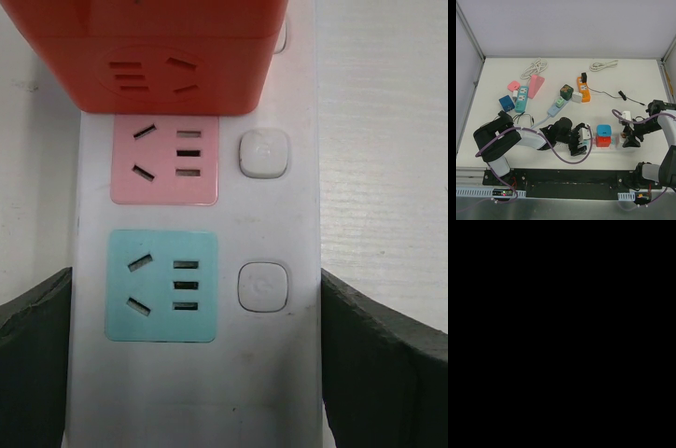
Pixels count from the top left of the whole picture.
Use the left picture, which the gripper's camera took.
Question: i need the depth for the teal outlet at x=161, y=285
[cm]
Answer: 12.3 cm.

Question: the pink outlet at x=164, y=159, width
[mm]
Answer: 33 mm.

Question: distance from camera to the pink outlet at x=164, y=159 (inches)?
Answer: 5.0 in.

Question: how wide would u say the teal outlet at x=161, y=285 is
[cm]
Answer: 3.3 cm.

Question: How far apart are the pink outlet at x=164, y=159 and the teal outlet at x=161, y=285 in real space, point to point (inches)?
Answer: 1.6 in.

